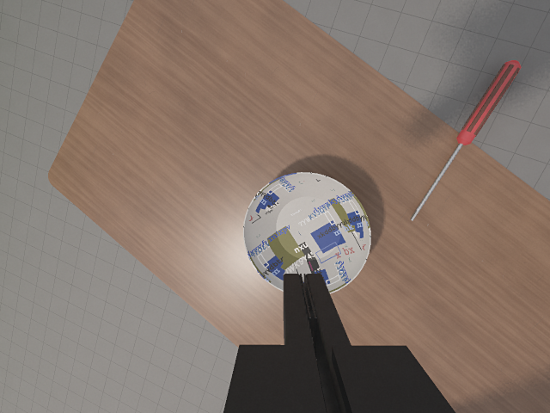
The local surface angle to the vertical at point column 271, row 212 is 45 deg.
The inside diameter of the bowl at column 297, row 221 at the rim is 4.5 inches.
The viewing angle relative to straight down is 16 deg.
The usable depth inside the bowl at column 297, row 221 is 1.2 inches.
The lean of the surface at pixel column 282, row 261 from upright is 44 deg.
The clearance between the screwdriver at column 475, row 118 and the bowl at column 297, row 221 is 1.8 inches.
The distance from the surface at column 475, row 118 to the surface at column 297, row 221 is 7.0 inches.
